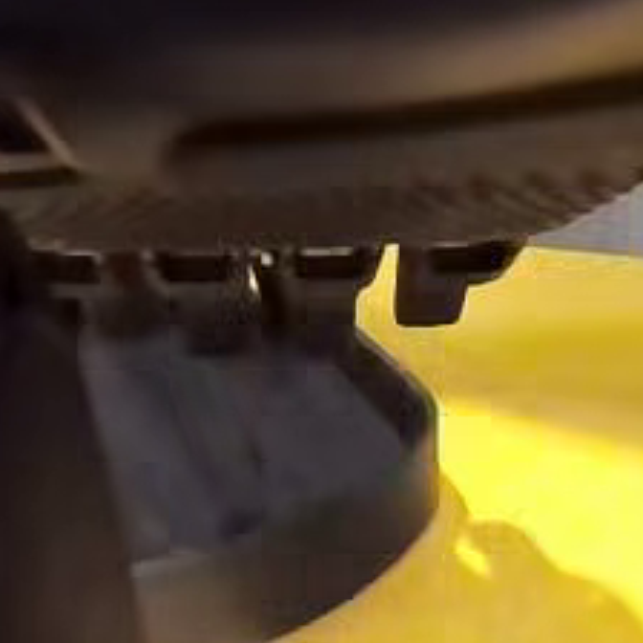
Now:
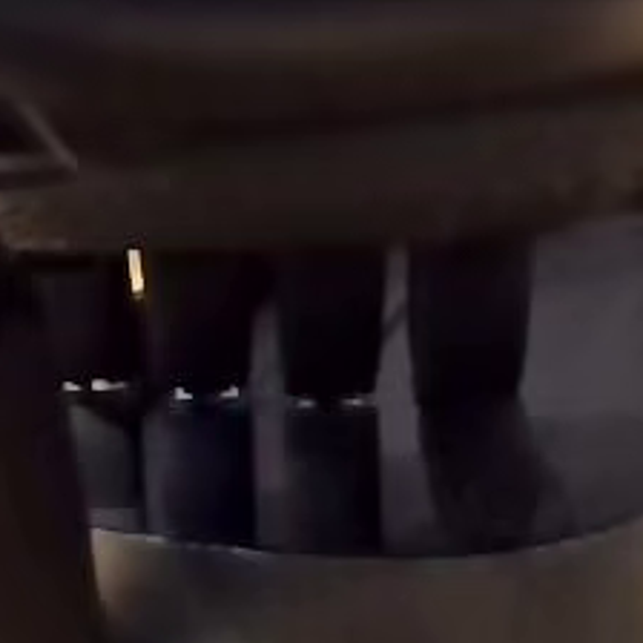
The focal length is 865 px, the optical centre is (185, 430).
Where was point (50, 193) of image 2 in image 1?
on the gripper
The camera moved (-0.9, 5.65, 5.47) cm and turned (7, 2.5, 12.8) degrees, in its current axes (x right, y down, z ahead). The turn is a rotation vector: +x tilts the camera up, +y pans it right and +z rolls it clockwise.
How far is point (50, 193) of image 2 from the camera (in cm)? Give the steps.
In image 1: it moves with the camera, so can't triangulate
Depth by eye ≈ 6.6 cm
